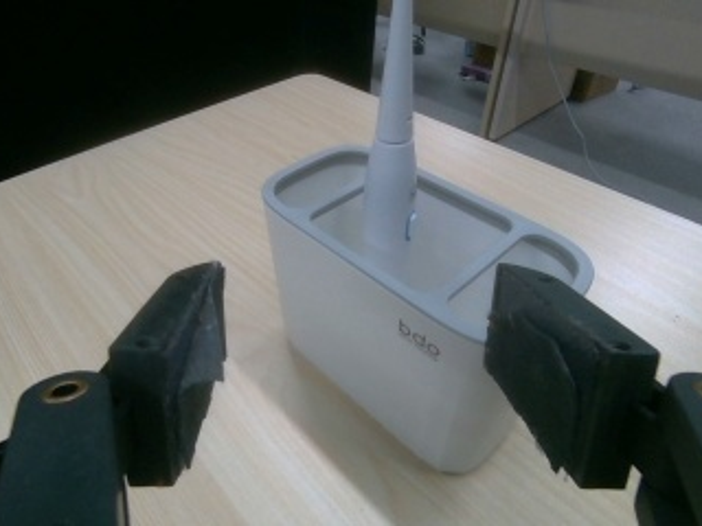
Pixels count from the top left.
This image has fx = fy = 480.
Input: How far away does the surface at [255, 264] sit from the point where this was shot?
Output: 361 mm.
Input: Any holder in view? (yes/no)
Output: Yes.
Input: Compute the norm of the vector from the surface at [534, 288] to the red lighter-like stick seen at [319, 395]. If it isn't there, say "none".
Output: none
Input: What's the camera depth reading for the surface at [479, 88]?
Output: 2155 mm.
